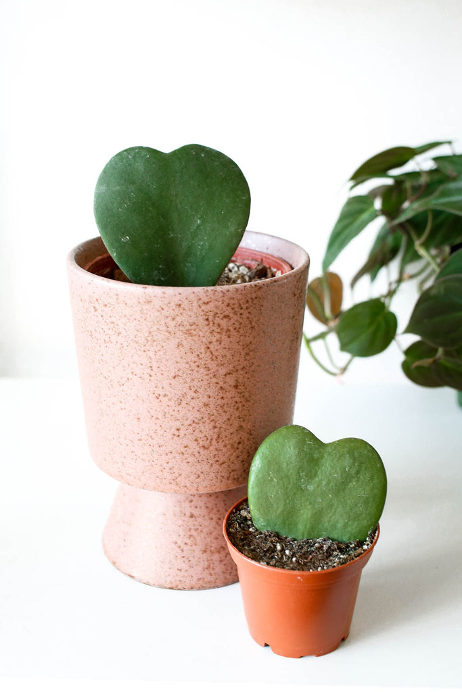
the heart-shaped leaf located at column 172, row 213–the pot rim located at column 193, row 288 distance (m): 0.042
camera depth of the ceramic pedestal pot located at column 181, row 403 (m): 0.447
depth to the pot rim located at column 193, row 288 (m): 0.429
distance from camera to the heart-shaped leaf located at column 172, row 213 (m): 0.456
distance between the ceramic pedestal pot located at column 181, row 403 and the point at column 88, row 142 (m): 0.273
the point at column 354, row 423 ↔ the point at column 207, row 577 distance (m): 0.180
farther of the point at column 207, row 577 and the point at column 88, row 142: point at column 88, row 142
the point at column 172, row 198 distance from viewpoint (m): 0.454
